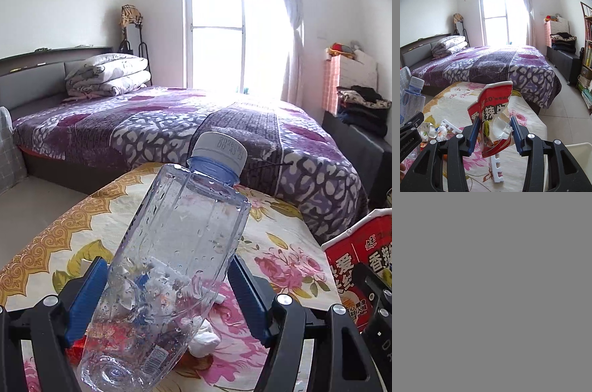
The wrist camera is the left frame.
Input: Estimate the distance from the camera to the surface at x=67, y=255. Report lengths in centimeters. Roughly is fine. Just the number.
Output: 30
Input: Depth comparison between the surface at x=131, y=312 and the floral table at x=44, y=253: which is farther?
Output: floral table at x=44, y=253
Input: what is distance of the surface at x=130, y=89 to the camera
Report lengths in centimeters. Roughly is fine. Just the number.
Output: 158
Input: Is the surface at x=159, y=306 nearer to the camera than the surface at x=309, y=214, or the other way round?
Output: surface at x=159, y=306
